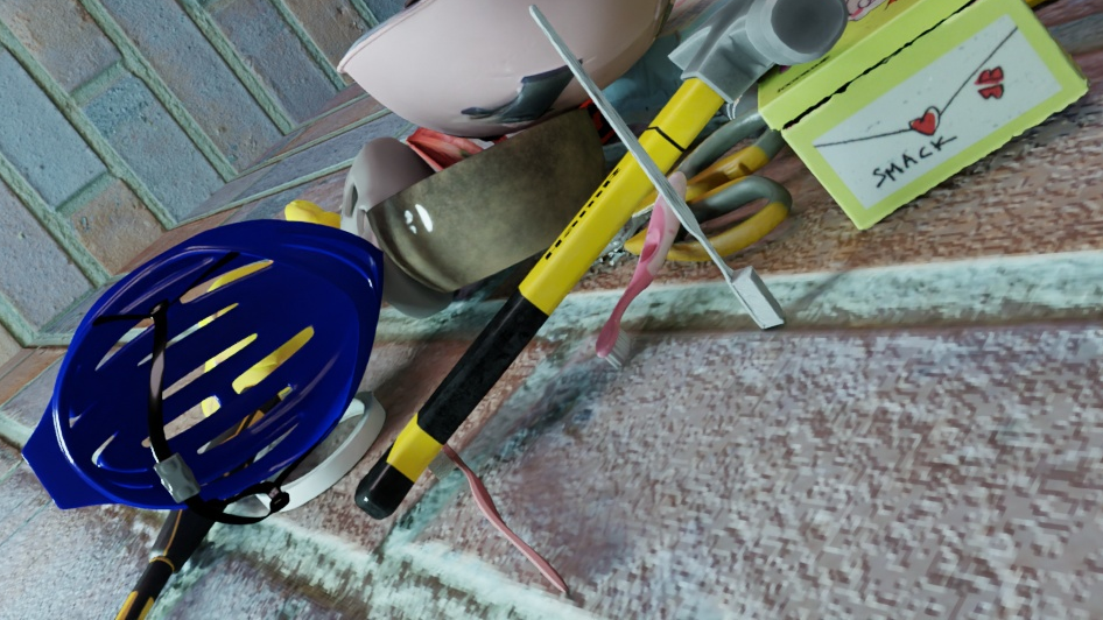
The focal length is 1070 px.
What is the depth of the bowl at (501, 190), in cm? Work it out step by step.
Opposite edges: (387, 260), (604, 154)
True span parallel to the image plane: about 16.0 cm
Span in pixels = sqrt((604 - 387)^2 + (260 - 154)^2) = 242 px
Distance from the camera = focal length * true span / span in pixels = 1070 * 16.0 / 242 = 70.7 cm
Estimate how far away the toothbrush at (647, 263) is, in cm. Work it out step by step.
Opposite edges: (683, 173), (606, 360)
True span parallel to the image plane: about 10.7 cm
Span in pixels = sqrt((683 - 606)^2 + (360 - 173)^2) = 202 px
Distance from the camera = focal length * true span / span in pixels = 1070 * 10.7 / 202 = 56.7 cm
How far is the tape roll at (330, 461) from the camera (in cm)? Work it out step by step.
Opposite edges: (377, 399), (286, 511)
True span parallel to the image plane: about 9.0 cm
Span in pixels = sqrt((377 - 286)^2 + (511 - 399)^2) = 144 px
Distance from the camera = focal length * true span / span in pixels = 1070 * 9.0 / 144 = 66.9 cm
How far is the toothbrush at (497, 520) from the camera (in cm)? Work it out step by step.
Opposite edges: (441, 447), (564, 595)
True span parallel to the image plane: about 8.7 cm
Span in pixels = sqrt((564 - 441)^2 + (595 - 447)^2) = 192 px
Distance from the camera = focal length * true span / span in pixels = 1070 * 8.7 / 192 = 48.5 cm
